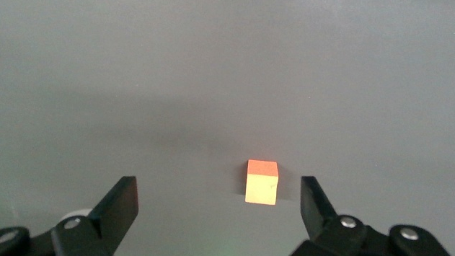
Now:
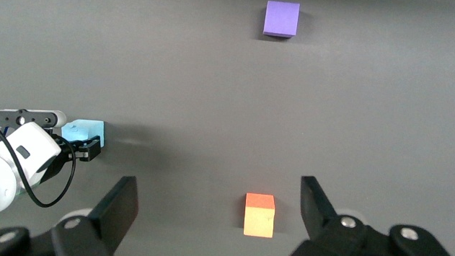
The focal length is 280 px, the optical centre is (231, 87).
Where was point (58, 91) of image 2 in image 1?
[42, 53]
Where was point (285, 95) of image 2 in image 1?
[291, 55]
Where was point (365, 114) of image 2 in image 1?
[378, 76]
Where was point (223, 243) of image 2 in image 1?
[224, 209]
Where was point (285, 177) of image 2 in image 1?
[289, 143]
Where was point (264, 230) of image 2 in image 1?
[267, 197]
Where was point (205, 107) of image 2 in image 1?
[204, 69]
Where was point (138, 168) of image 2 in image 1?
[134, 134]
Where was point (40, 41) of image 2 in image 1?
out of view
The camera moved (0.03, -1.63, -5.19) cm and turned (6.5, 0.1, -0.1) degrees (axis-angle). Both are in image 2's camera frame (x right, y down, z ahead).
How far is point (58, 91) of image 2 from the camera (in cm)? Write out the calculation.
Same point in image 1: (42, 53)
Lens distortion: small
With the camera's turn undone = (42, 53) rotated by (-6.5, -0.1, 0.1) degrees = (43, 85)
Parallax in x = 43 − 58 = -15 px
Pixels from centre = 43 − 231 = -188 px
Depth = (focal length × move right − pixels from centre × move ahead) ÷ parallax = (280 × 0.03 − (-188) × (-5.19)) ÷ (-15) = (8.4 − 975.72) ÷ (-15) = -967.32 ÷ (-15) = 64.5 cm
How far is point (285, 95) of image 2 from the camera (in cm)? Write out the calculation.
Same point in image 1: (291, 55)
Lens distortion: small
With the camera's turn undone = (291, 55) rotated by (-6.5, -0.1, 0.1) degrees = (290, 87)
Parallax in y = 87 − 95 = -8 px, too small to triangulate
Estimated depth ≈ 60.1 cm
